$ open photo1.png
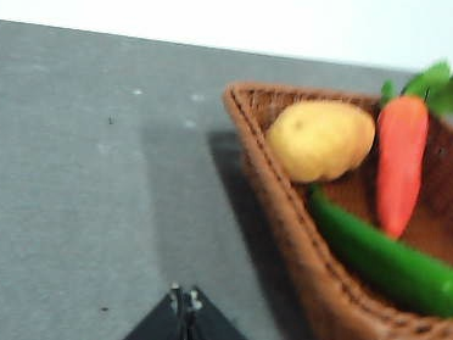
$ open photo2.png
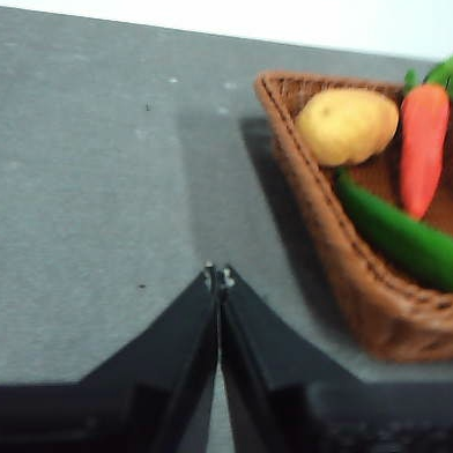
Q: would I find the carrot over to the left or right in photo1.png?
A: right
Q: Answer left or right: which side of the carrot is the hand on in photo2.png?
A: left
